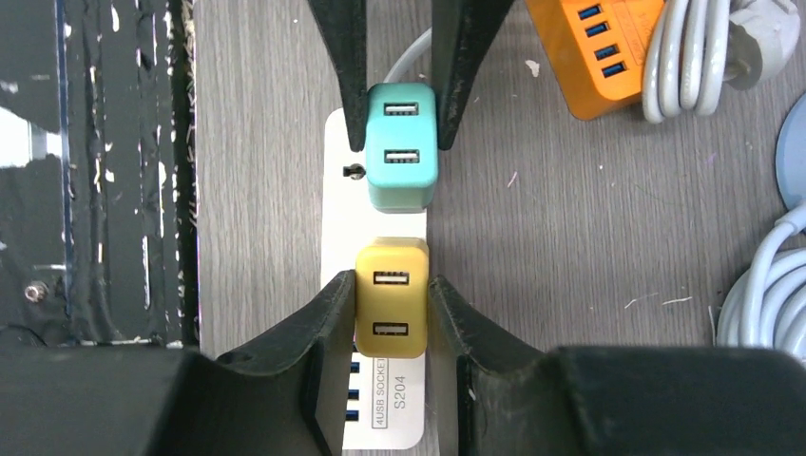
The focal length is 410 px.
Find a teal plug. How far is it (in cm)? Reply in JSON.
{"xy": [401, 123], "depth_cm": 14.6}
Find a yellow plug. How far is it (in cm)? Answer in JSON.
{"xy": [393, 260], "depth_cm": 14.1}
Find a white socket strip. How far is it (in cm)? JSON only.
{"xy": [387, 380], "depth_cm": 20.8}
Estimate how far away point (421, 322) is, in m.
0.141
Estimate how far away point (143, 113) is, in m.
0.227
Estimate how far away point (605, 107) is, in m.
0.211
